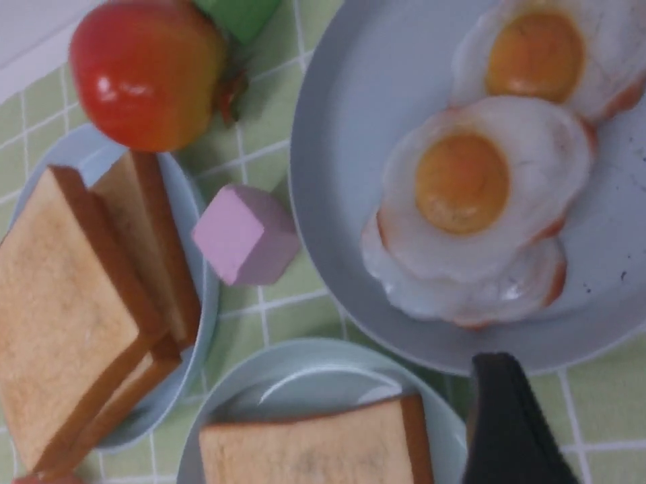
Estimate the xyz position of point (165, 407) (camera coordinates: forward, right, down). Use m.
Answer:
(0.334, -0.085, 0.090)

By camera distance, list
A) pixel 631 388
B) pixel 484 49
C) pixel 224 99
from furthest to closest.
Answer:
pixel 224 99
pixel 484 49
pixel 631 388

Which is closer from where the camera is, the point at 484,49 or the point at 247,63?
the point at 484,49

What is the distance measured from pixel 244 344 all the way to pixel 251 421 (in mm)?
42

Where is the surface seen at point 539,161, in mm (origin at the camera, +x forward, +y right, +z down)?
(227, 81, -30)

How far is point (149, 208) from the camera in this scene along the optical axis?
34.6 cm

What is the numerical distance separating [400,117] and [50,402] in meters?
0.232

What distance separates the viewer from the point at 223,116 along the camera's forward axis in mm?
318

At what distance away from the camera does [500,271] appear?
24.0 centimetres

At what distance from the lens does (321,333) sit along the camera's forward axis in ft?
0.973

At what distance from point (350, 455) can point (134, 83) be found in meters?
0.192

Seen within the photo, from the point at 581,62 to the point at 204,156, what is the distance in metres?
0.204

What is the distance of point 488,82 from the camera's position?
0.818 ft

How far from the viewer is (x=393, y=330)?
0.848 feet

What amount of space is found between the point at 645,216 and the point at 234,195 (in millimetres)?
174

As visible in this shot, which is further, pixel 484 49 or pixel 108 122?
pixel 108 122

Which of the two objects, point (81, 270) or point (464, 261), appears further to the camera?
point (81, 270)

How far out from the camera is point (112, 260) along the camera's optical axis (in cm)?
31.8

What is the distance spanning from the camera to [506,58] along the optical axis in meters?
0.245

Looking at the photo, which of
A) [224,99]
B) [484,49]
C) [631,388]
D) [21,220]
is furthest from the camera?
[21,220]

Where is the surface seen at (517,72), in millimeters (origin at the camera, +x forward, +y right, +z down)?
(241, 77, -67)

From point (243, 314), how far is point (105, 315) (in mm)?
68

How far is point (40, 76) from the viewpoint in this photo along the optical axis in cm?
44.5
